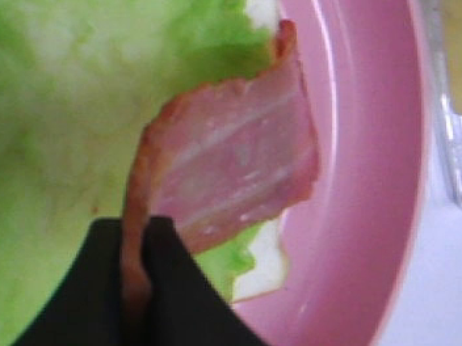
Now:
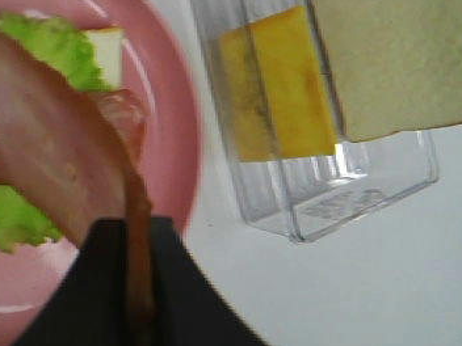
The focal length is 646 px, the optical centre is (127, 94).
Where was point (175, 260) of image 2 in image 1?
on the gripper
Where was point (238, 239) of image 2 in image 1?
[436, 232]
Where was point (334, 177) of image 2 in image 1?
out of view
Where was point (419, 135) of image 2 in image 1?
out of view
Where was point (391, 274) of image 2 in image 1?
out of view
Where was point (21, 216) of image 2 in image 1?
hidden
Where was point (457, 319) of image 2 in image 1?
out of view
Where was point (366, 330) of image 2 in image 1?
out of view
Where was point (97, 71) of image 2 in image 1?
out of view
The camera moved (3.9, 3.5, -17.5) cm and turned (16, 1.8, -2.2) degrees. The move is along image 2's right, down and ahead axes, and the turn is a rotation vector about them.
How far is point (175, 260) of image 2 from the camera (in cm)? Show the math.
Match in image 1: it moves with the camera, so can't triangulate
Depth by eye ~ 9.9 cm
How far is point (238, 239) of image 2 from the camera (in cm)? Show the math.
Match in image 1: (436, 232)
Lens distortion: small
With the camera's turn undone = (436, 232) rotated by (-16, -1.8, 2.2) degrees = (434, 448)
Disparity in y = 448 - 239 = 209 px
Pixels from centre = 448 - 94 = 354 px
Depth = (focal length * move down - pixels from centre * move ahead) / disparity = (646 * 3.5 - 354 * (-17.5)) / 209 = (2261 - (-6195)) / 209 = 8456 / 209 = 40.5 cm
